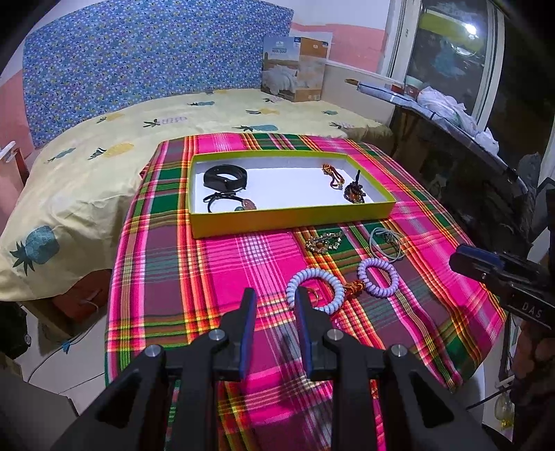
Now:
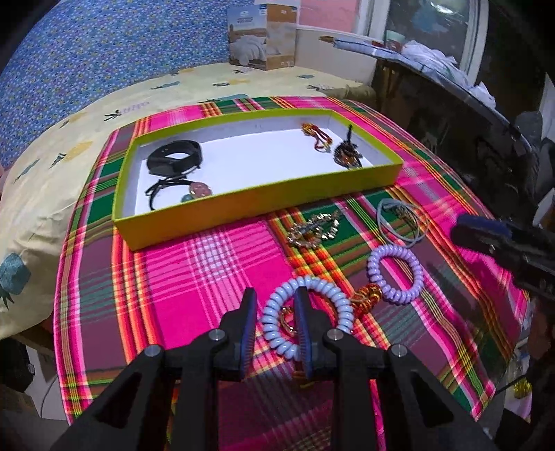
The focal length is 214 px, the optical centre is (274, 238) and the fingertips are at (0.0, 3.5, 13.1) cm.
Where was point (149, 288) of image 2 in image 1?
[208, 263]
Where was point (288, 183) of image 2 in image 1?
[311, 208]
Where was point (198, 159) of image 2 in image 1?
[245, 182]
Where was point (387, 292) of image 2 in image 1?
[369, 286]
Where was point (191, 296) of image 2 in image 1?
[239, 272]
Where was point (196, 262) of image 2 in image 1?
[243, 252]
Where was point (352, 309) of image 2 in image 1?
[344, 292]
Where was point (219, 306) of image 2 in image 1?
[258, 280]
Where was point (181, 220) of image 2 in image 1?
[234, 223]
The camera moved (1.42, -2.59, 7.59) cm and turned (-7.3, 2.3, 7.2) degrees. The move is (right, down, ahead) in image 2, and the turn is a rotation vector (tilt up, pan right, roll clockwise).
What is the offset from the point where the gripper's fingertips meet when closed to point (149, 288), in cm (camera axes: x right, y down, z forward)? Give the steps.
Same point in image 1: (208, 263)
Lens distortion: too large to triangulate
Depth ≈ 12.3 cm
Right of the camera ≈ -8.4 cm
Down from the camera ≈ 3.4 cm
Offset = (right, down, depth) - fingertips = (-8.4, 3.4, 12.3) - (0.0, 3.5, 13.1) = (-8.4, -0.1, -0.8) cm
Would the fingertips close on that exact spot? no
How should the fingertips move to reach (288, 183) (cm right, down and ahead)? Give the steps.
Same point in image 1: (311, 208)
Lens distortion: small
Without the rotation = (311, 208) rotated by (7.3, -2.3, -7.2) degrees = (297, 176)
Parallax in x = 297 - 288 = 9 px, too small to triangulate
Depth ≈ 15.1 cm
Right of the camera = (x - centre x) * depth / focal length = (288 - 274) * 15.1 / 214 = 1.0 cm
Down from the camera = (y - centre y) * depth / focal length = (183 - 238) * 15.1 / 214 = -3.9 cm
Offset = (right, down, depth) - fingertips = (1.0, -3.9, 15.1) - (0.0, 3.5, 13.1) = (1.0, -7.4, 2.0) cm
Would the fingertips close on that exact spot? no
